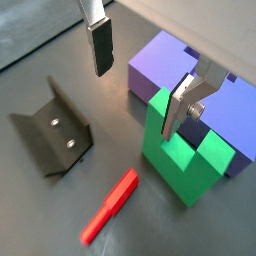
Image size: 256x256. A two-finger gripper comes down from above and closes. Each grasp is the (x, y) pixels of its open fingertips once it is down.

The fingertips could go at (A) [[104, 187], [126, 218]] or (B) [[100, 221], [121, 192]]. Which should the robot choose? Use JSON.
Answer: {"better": "A", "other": "too_narrow"}

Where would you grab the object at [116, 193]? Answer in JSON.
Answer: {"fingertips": [[102, 192], [121, 221]]}

